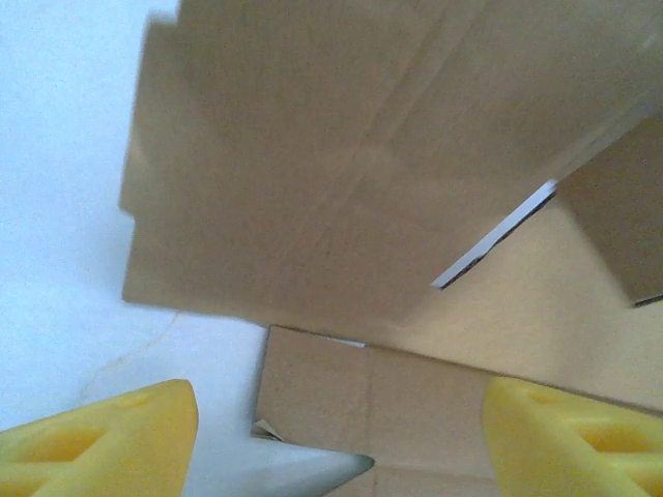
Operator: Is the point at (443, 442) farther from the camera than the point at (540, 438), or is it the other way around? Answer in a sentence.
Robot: It's the point at (443, 442).
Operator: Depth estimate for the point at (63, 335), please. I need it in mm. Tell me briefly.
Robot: 141 mm, roughly.
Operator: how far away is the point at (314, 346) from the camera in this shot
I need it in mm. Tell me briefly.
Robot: Depth: 179 mm.
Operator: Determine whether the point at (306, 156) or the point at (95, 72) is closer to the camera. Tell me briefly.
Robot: The point at (306, 156).
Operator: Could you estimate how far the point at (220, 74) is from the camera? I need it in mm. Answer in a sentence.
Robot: The camera is 82 mm from the point at (220, 74).
